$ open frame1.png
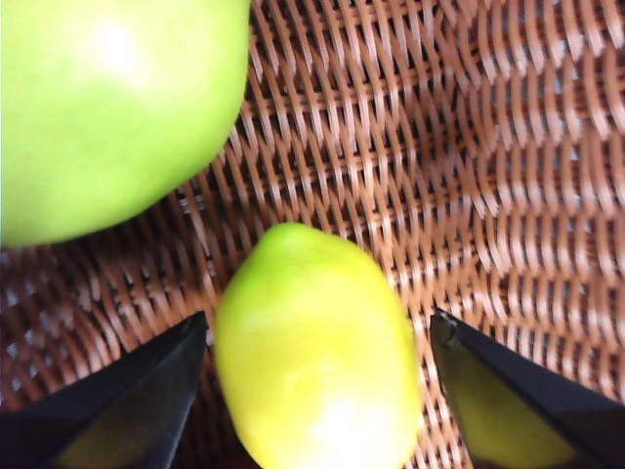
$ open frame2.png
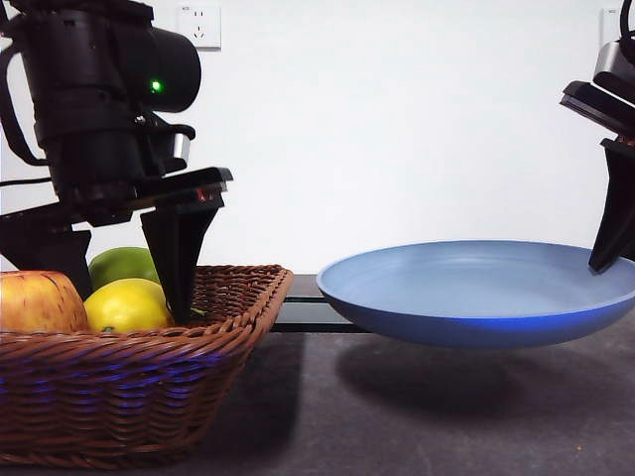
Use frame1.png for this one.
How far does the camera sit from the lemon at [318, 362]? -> 10.9 cm
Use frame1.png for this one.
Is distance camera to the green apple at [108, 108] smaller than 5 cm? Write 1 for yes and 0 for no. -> 0
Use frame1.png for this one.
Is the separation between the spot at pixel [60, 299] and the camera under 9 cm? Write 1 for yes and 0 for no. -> 0
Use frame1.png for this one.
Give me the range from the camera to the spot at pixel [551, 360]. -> 15.8 cm
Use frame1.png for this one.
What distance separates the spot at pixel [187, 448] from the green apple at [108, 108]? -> 13.8 cm
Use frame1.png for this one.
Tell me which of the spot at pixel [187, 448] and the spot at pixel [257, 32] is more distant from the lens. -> the spot at pixel [187, 448]
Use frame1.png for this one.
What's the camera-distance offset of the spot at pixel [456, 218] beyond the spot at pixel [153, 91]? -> 8.6 cm
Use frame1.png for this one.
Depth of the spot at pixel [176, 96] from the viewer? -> 8.1 cm
